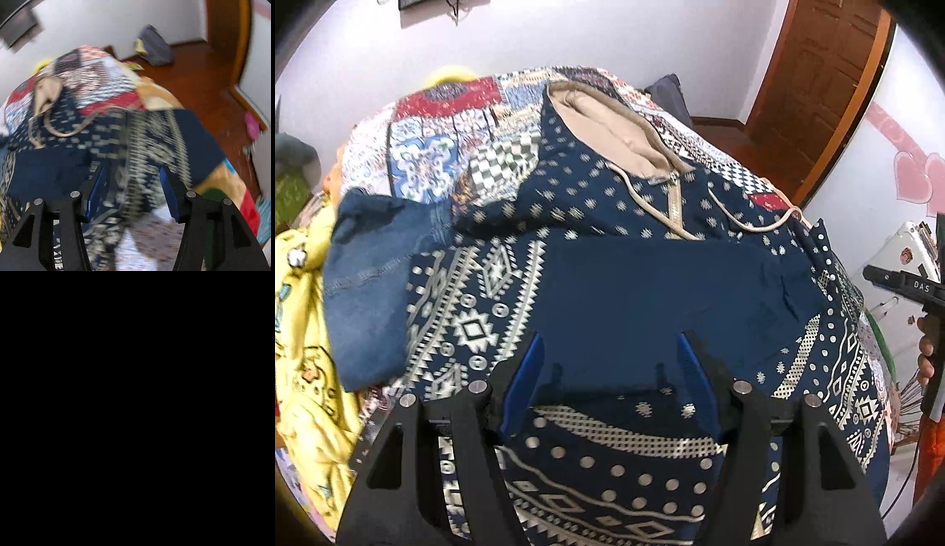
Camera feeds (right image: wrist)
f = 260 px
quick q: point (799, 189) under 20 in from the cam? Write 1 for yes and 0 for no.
0
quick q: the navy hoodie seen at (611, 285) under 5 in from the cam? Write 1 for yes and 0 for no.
0
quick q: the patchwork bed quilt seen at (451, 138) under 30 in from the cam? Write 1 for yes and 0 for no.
1
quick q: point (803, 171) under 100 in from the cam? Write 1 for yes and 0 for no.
1
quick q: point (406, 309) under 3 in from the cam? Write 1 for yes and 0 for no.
0
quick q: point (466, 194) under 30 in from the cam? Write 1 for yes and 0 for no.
1
